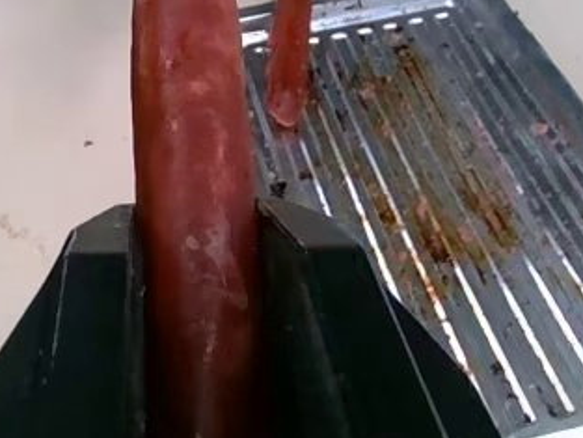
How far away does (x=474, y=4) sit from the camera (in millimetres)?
344

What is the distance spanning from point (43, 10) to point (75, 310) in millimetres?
310

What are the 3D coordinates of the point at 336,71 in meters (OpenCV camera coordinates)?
(0.019, -0.064, 0.323)

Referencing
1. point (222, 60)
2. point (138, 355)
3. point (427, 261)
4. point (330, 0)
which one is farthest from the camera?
point (330, 0)

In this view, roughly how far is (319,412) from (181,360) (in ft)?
0.07

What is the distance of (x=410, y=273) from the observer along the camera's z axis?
0.904 ft

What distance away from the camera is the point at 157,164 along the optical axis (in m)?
0.09

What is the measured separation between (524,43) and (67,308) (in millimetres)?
299

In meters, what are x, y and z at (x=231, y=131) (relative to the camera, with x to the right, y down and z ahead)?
(-0.008, -0.011, 0.092)

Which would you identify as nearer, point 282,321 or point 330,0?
point 282,321

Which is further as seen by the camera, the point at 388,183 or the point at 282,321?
the point at 388,183

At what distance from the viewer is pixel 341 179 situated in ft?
0.97

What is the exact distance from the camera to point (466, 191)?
0.966 ft

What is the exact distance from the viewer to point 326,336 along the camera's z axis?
6.8cm

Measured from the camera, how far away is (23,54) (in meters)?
0.33

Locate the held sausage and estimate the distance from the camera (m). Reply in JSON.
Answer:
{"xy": [192, 278], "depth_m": 0.083}

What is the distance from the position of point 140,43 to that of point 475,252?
0.674ft

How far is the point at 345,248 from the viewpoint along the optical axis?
0.08 metres
